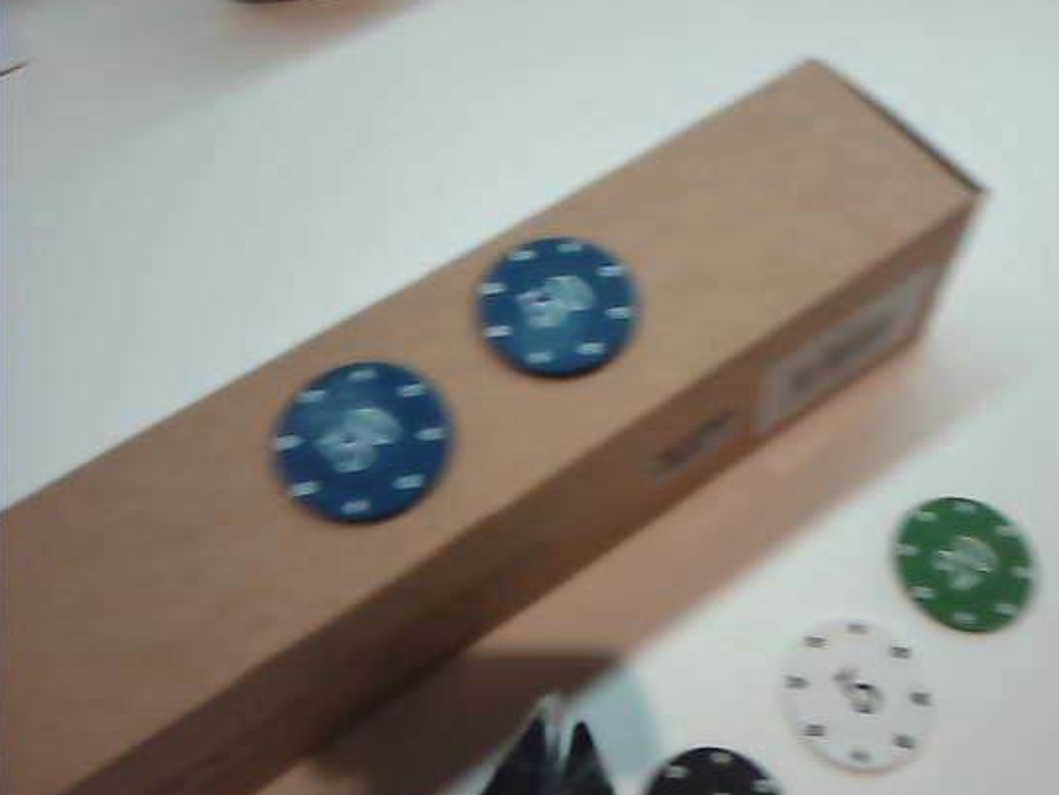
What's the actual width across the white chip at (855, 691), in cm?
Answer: Somewhere near 3.9 cm.
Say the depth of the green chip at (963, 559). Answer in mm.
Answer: The green chip at (963, 559) sits about 255 mm away.
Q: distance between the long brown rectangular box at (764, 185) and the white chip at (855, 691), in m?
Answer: My estimate is 0.136 m.
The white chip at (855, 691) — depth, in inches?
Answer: Maybe 9.4 in.
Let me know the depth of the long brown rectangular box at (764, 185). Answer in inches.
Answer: The depth is 9.2 in.
